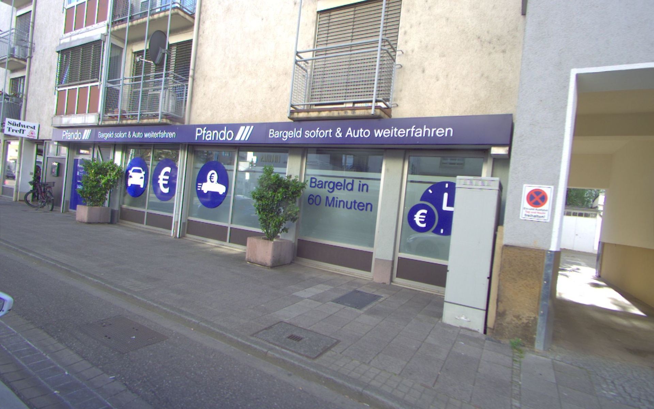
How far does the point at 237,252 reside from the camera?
26.2ft

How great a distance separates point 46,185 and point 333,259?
13162 millimetres

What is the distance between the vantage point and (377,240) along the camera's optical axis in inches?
251

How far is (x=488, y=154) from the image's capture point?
5.56 metres

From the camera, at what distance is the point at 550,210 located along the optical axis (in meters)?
3.86

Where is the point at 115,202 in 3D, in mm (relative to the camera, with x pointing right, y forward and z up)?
(-6780, 10716, 326)

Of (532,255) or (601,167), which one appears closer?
(532,255)

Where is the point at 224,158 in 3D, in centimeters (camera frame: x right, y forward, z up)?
(-358, 1163, 184)

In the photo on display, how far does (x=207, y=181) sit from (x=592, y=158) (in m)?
13.0

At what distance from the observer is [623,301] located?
7.57 metres

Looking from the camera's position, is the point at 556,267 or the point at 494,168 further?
the point at 494,168

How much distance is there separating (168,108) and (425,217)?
728 cm

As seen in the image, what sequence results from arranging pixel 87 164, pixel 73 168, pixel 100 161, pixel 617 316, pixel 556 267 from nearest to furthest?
pixel 556 267
pixel 617 316
pixel 87 164
pixel 100 161
pixel 73 168

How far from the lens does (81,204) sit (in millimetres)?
11970

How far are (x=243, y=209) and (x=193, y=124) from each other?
2800 millimetres

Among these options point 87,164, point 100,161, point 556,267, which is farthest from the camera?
point 100,161

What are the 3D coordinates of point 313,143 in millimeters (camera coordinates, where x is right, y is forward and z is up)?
(-283, 6570, 1323)

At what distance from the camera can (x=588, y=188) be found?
12.0m

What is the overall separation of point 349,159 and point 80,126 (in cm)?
889

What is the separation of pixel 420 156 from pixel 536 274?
2.87 meters

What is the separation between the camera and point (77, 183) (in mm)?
12150

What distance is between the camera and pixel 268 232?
679 cm
